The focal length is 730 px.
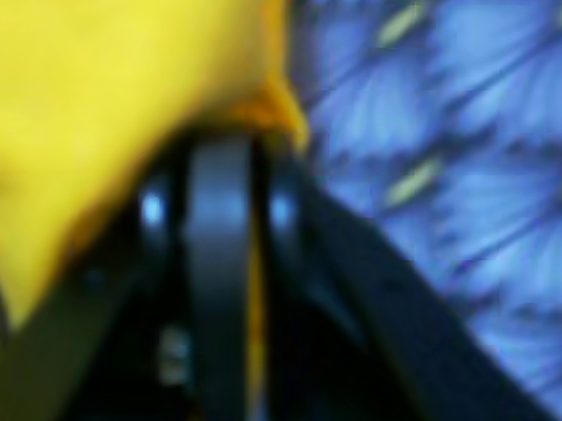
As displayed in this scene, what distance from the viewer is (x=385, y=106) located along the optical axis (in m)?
0.126

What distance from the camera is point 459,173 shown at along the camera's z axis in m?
0.124

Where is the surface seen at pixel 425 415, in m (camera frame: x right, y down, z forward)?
(0.013, 0.018, 0.065)

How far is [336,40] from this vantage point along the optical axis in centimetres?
12.7

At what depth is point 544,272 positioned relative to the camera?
123mm

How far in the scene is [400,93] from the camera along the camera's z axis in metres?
0.126

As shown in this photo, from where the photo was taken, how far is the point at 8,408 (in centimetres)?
6.6

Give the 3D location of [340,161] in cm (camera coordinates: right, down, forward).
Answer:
(1.0, -0.9, 12.8)

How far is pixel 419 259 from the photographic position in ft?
0.416

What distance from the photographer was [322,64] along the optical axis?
0.419 feet

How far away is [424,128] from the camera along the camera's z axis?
125 mm
